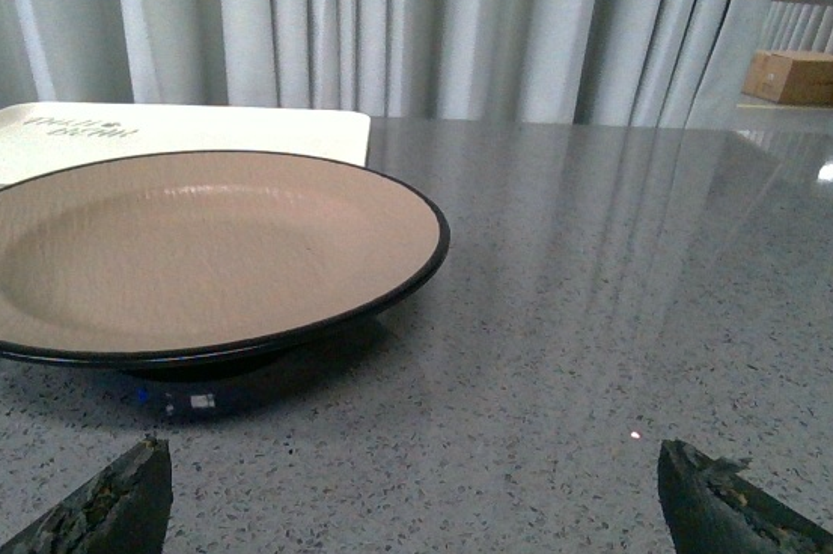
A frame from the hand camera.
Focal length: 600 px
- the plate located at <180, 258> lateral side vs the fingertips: Left.
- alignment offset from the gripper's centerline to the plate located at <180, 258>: Left: 9 cm; down: 5 cm.
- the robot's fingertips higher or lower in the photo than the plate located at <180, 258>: Lower.
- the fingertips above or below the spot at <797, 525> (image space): Above.
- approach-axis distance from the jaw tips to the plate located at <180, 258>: 20 cm.
